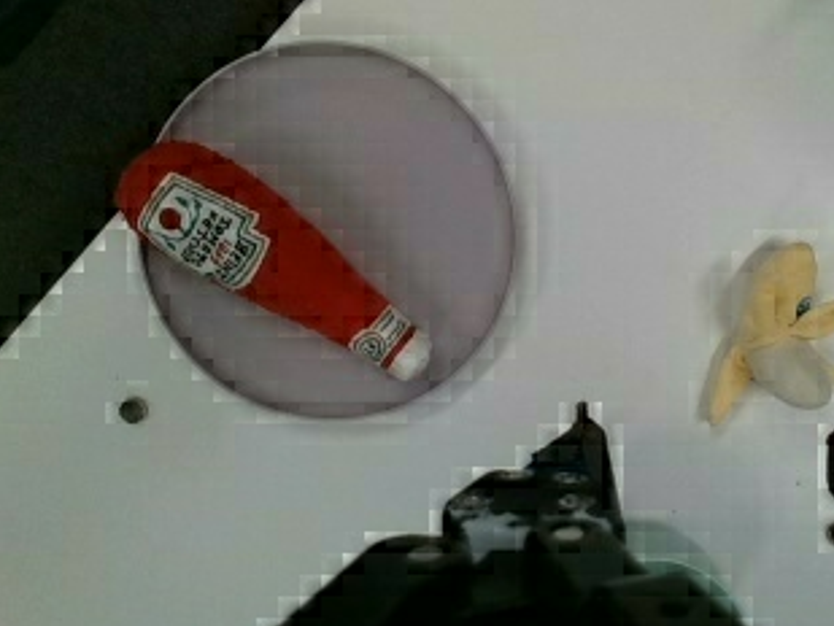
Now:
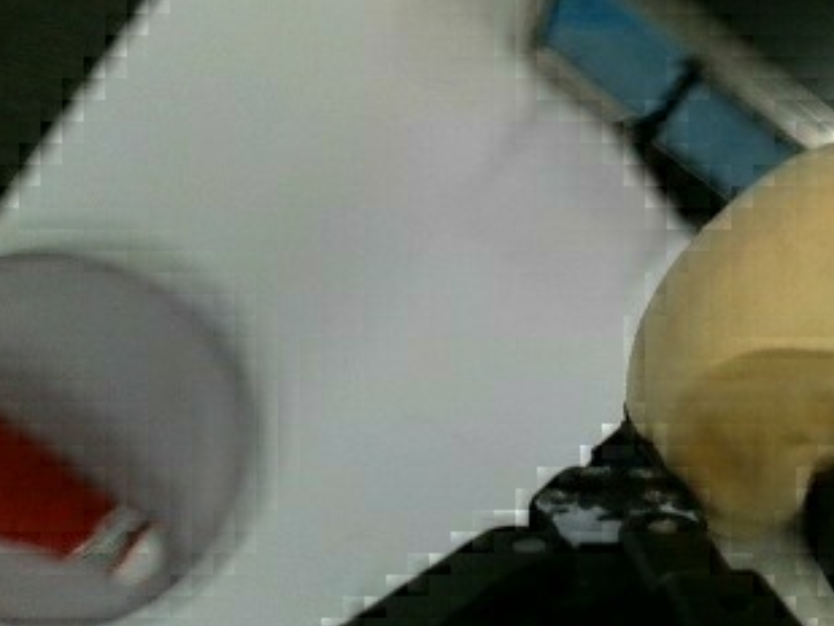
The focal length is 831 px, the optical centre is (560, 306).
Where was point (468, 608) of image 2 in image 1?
on the gripper
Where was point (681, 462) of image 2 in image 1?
on the gripper
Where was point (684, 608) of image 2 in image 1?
on the gripper
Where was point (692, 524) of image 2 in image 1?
on the gripper
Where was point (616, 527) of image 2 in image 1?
on the gripper
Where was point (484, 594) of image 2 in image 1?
on the gripper
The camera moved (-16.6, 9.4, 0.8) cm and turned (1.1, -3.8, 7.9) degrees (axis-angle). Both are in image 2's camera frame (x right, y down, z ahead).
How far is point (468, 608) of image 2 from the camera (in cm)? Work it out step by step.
In image 1: it moves with the camera, so can't triangulate
Depth by eye: about 9.2 cm
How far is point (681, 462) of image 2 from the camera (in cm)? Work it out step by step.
In image 1: it moves with the camera, so can't triangulate
Depth by eye: about 14.6 cm
